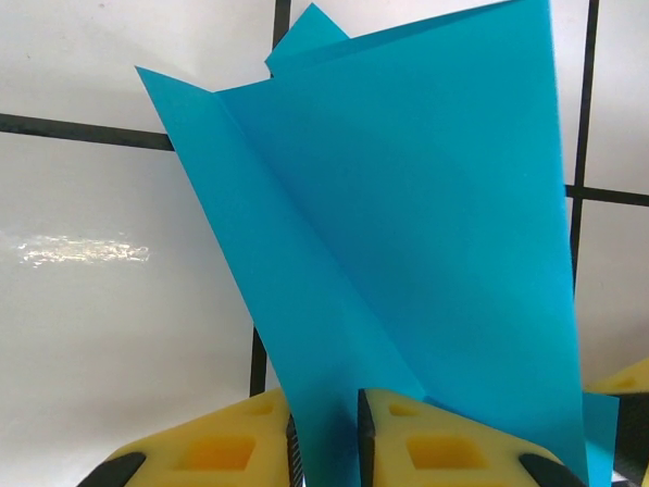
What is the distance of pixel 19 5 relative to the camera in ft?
0.31

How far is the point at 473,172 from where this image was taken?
67 millimetres

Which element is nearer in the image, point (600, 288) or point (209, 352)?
point (209, 352)

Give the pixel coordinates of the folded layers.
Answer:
(416, 259)

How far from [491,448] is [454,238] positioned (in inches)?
1.32

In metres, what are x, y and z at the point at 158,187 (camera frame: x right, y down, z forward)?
(-0.040, -0.013, 0.104)

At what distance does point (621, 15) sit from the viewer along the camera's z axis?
140 mm

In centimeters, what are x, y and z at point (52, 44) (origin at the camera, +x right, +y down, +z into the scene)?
(-6.1, -4.5, 9.7)

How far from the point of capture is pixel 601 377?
0.470 feet

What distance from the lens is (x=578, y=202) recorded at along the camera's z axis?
13.8 cm

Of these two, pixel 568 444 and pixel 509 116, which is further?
pixel 568 444

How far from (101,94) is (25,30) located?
0.02 meters

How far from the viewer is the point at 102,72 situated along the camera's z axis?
0.327 ft

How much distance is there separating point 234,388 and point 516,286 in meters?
0.07

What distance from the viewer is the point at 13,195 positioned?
95 millimetres

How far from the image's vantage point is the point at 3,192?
9.5cm

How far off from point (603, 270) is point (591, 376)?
0.04 metres

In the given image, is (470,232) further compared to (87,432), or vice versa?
(87,432)
